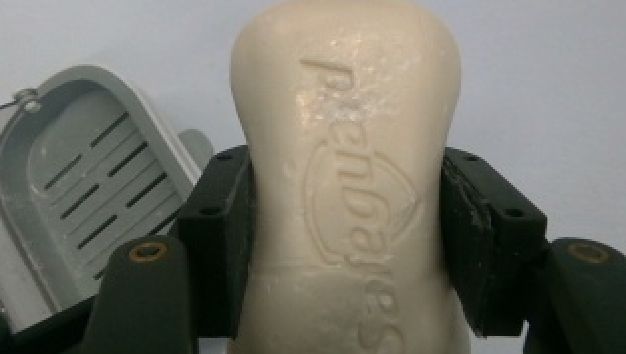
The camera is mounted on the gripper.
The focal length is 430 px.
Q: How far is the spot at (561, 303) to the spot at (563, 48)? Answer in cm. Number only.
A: 20.9
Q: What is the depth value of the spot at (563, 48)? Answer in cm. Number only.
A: 22.9
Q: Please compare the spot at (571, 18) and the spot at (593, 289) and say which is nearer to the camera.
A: spot at (593, 289)
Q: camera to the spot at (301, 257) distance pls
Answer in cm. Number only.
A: 9.0
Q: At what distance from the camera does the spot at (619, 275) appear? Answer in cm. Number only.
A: 6.7
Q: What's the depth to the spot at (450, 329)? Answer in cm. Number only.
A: 9.2
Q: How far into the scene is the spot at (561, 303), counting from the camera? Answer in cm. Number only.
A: 6.5
